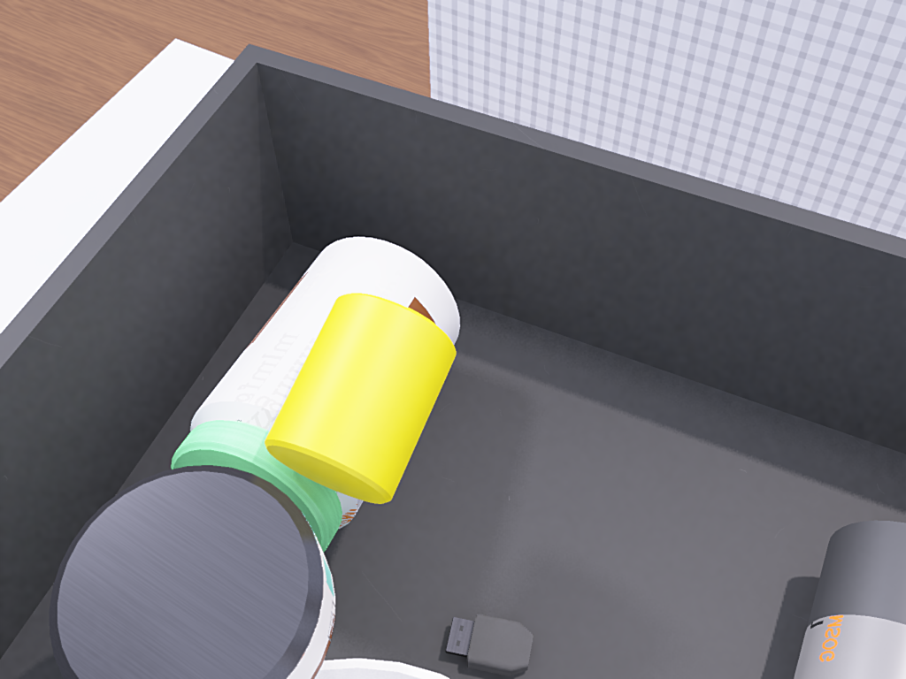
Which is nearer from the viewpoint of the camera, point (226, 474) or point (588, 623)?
point (226, 474)

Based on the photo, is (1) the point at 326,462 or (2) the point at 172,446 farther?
(2) the point at 172,446

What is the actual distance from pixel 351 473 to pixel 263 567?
0.130 ft

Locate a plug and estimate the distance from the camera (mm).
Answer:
(491, 644), 406 mm

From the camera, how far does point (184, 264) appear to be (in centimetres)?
44.5

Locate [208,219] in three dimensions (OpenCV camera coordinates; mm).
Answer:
(-106, -52, 452)

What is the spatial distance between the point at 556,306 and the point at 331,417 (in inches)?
7.19

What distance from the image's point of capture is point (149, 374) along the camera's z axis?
448mm

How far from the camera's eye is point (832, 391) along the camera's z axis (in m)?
0.453

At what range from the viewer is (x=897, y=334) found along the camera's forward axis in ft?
1.347

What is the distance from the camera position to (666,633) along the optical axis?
16.47 inches

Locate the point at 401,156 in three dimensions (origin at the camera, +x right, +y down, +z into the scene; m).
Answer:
(-0.023, -0.080, 0.453)

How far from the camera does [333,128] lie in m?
0.457

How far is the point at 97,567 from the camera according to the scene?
0.323 meters

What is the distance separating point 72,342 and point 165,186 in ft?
0.235

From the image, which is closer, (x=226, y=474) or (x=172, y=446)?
(x=226, y=474)

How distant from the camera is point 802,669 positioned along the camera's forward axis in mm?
374

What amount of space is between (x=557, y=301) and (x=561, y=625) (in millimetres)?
149
